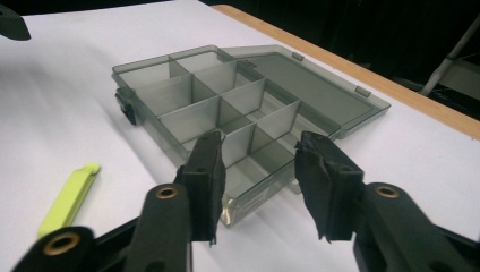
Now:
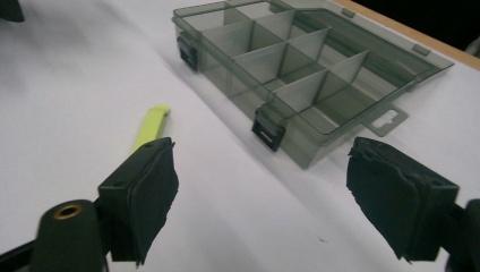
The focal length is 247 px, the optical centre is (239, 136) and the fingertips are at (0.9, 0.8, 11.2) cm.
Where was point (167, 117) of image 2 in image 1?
[96, 177]
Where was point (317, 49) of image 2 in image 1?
[258, 97]
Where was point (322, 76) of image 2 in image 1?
[250, 129]
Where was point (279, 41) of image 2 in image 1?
[212, 95]
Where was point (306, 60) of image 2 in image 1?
[236, 114]
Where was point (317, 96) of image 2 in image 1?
[250, 147]
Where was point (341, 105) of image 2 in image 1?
[276, 153]
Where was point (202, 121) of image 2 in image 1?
[131, 179]
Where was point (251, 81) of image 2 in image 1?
[172, 139]
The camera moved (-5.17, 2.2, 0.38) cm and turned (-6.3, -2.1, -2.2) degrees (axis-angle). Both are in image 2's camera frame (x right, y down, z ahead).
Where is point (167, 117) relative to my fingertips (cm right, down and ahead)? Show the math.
In image 1: (96, 177)
Lens distortion: small
With the camera's turn undone = (96, 177) rotated by (6.3, 2.1, 2.2) degrees = (108, 144)
Disparity in x = 108 - 167 = -59 px
Pixels from centre = 108 - 239 = -131 px
Depth = (focal length * move right - pixels from centre * move ahead) / disparity = (247 * (-5.17) - (-131) * 0.38) / (-59) = (-1276.99 - (-49.78)) / (-59) = -1227.21 / (-59) = 20.8 cm
Right of the camera = (x - centre x) * depth / focal length = (167 - 239) * 20.8 / 247 = -6.1 cm
Down from the camera = (y - centre y) * depth / focal length = (117 - 136) * 20.8 / 247 = -1.6 cm
From the fingertips = (right, down, depth) - fingertips = (-6.1, -1.6, 20.8) - (0.9, 0.8, 11.2) = (-7.0, -2.4, 9.6) cm
Would the fingertips close on that exact spot? no
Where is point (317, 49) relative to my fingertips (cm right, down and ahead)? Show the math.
In image 1: (258, 97)
Lens distortion: small
With the camera's turn undone = (258, 97) rotated by (6.3, 2.1, 2.2) degrees = (270, 69)
Disparity in x = 270 - 317 = -47 px
Pixels from centre = 270 - 239 = 31 px
Depth = (focal length * move right - pixels from centre * move ahead) / disparity = (247 * (-5.17) - 31 * 0.38) / (-47) = (-1276.99 - 11.78) / (-47) = -1288.77 / (-47) = 27.4 cm
Right of the camera: about 8.8 cm
Down from the camera: about -9.8 cm
From the fingertips = (right, down, depth) - fingertips = (8.8, -9.8, 27.4) - (0.9, 0.8, 11.2) = (7.9, -10.6, 16.2) cm
Would the fingertips close on that exact spot? no
